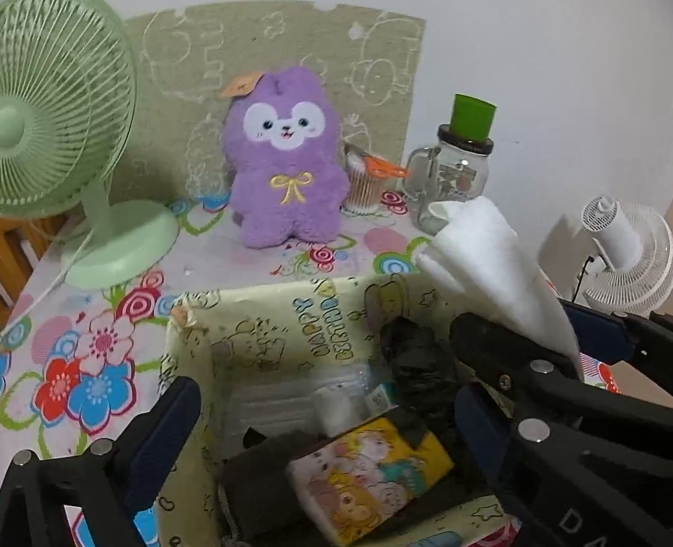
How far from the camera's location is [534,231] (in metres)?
0.650

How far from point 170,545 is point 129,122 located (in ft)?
0.935

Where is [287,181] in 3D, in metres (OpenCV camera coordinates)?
(-0.052, -0.099, 0.333)

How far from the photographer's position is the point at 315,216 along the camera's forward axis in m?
0.356

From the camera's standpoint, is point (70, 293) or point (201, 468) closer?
point (201, 468)

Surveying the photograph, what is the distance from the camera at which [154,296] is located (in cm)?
29.5

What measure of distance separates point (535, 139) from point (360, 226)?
405mm

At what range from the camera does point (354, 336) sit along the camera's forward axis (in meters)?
0.219

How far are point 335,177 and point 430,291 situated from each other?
205mm

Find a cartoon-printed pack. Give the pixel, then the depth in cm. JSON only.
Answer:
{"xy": [370, 479], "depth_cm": 13.0}

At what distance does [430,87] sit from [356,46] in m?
0.128

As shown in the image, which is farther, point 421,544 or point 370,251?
point 370,251

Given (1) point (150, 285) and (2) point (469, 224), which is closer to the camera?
(2) point (469, 224)

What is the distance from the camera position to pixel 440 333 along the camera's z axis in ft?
0.746

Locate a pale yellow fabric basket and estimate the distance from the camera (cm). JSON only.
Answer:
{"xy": [270, 332], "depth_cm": 19.7}

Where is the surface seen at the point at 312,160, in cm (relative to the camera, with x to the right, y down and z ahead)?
(-2.5, -12.4, 33.7)

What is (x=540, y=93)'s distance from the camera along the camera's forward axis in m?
0.424

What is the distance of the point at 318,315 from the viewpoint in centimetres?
19.8

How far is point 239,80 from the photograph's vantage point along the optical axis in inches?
13.00
